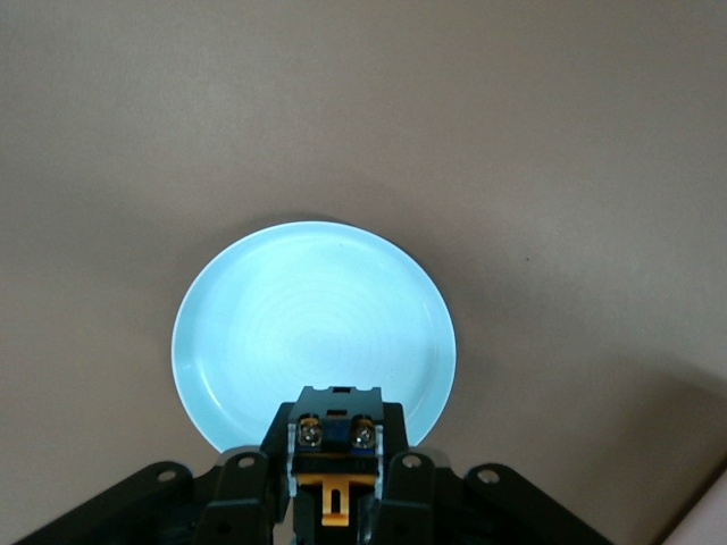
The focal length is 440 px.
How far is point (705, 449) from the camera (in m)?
0.34
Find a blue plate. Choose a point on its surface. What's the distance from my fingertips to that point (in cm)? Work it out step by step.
Where the fingertips would meet: at (339, 443), depth ≈ 16.4 cm
Blue plate: at (307, 303), depth ≈ 29.5 cm
Ahead = object depth − fingertip depth = 29.5 − 16.4 = 13.1 cm
Right of the fingertips ≈ -3.0 cm
Down from the fingertips ≈ -4.5 cm
Total distance = √(ahead² + right² + down²) = √(13.1² + (-3.0)² + (-4.5)²) = 14.2 cm
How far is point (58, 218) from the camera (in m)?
0.28
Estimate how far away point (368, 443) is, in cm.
13.3
